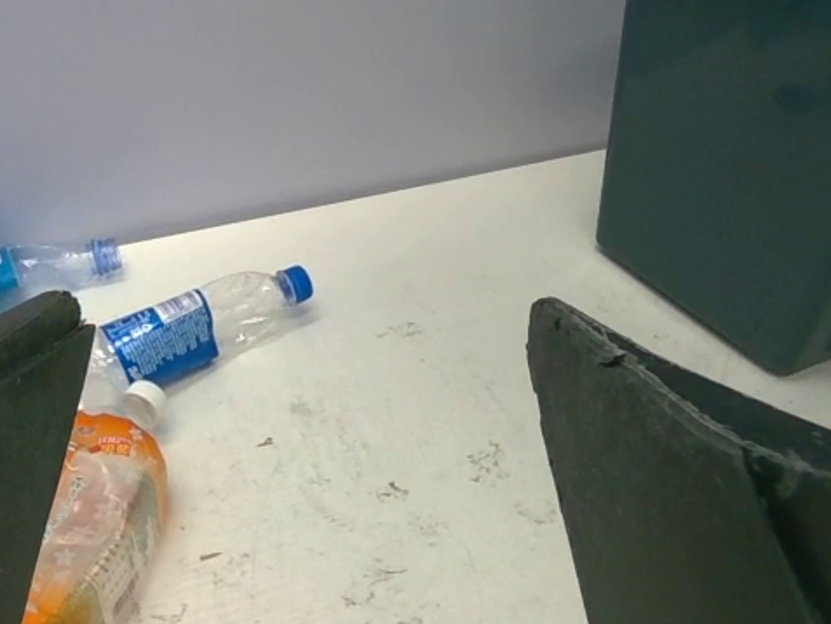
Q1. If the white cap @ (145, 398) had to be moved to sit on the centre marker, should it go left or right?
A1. Right.

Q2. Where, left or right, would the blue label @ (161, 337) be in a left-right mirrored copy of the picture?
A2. Right.

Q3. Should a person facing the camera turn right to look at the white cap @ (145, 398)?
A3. Yes.

